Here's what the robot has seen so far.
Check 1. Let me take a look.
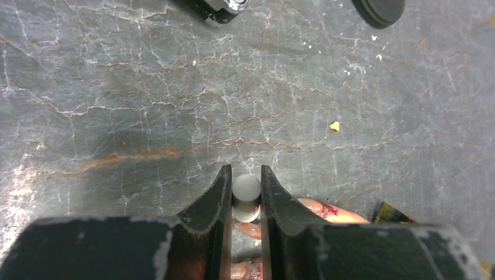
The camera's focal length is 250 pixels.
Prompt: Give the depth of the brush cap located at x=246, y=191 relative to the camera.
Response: Roughly 4.4 inches.

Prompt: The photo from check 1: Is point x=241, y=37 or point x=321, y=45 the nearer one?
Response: Point x=241, y=37.

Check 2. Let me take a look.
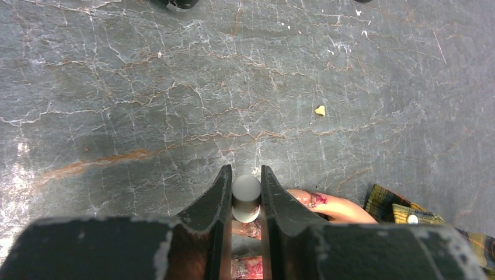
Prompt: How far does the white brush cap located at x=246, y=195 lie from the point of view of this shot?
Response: Roughly 4.4 inches.

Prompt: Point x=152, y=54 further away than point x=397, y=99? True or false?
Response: False.

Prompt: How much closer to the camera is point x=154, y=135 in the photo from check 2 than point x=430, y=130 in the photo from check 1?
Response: 8.7 inches.

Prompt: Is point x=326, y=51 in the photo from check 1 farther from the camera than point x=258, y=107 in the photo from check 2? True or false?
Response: True.

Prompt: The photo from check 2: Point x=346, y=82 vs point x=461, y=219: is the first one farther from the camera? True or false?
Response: False.

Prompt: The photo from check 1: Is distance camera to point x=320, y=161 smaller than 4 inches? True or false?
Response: False.

